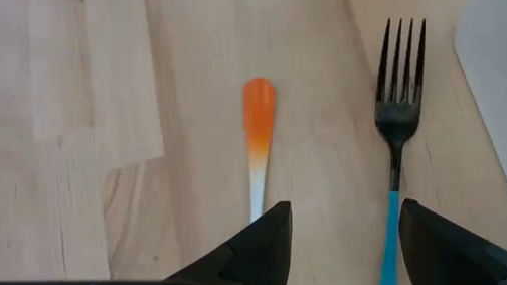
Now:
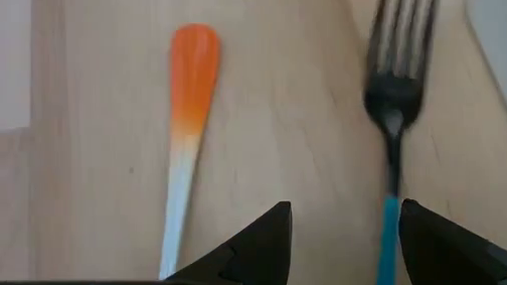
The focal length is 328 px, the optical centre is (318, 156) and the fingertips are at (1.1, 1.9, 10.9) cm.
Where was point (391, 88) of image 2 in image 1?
[395, 112]
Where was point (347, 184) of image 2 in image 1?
[364, 185]
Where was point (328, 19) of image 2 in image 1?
[348, 63]
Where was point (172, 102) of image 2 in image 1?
[246, 132]
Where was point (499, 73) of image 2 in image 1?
[479, 92]
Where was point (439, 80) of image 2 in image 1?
[432, 102]
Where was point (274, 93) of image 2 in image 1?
[313, 122]
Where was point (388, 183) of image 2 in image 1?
[392, 183]
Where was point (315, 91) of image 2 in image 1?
[341, 118]
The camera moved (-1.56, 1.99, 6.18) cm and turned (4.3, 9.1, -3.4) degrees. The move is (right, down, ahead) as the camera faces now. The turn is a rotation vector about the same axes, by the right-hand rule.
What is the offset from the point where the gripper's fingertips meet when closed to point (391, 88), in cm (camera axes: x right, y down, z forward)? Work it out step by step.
In image 1: (395, 112)
Lens distortion: small
With the camera's turn undone = (395, 112) rotated by (-4.3, -9.1, 3.4) degrees = (343, 141)
Parallax in y = 141 − 88 = 53 px
Pixels from centre = 141 − 156 = -15 px
Depth = (focal length × move down − pixels from centre × move ahead) / parallax = (328 × 1.99 − (-15) × 6.18) / 53 = (652.72 − (-92.7)) / 53 = 745.42 / 53 = 14.1 cm
Right of the camera = (x − centre x) × depth / focal length = (391 − 318) × 14.1 / 328 = 3.1 cm
Down from the camera = (y − centre y) × depth / focal length = (88 − 156) × 14.1 / 328 = -2.9 cm
Offset = (right, down, depth) − fingertips = (3.1, -2.9, 14.1) − (1.1, 1.9, 10.9) = (2.0, -4.8, 3.2) cm
If I closed now, would that point be between the fingertips? no
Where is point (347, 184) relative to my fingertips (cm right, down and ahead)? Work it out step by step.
In image 1: (364, 185)
Lens distortion: small
With the camera's turn undone = (364, 185) rotated by (-4.3, -9.1, 3.4) degrees = (309, 211)
Parallax in x = 309 − 347 = -38 px
Pixels from centre = 309 − 318 = -9 px
Depth = (focal length × move right − pixels from centre × move ahead) / parallax = (328 × (-1.56) − (-9) × 6.18) / (-38) = (-511.68 − (-55.62)) / (-38) = -456.06 / (-38) = 12.0 cm
Right of the camera = (x − centre x) × depth / focal length = (347 − 318) × 12.0 / 328 = 1.1 cm
Down from the camera = (y − centre y) × depth / focal length = (184 − 156) × 12.0 / 328 = 1.0 cm
Offset = (right, down, depth) − fingertips = (1.1, 1.0, 12.0) − (1.1, 1.9, 10.9) = (0.0, -0.9, 1.1) cm
If I closed now, would that point be between the fingertips? maybe
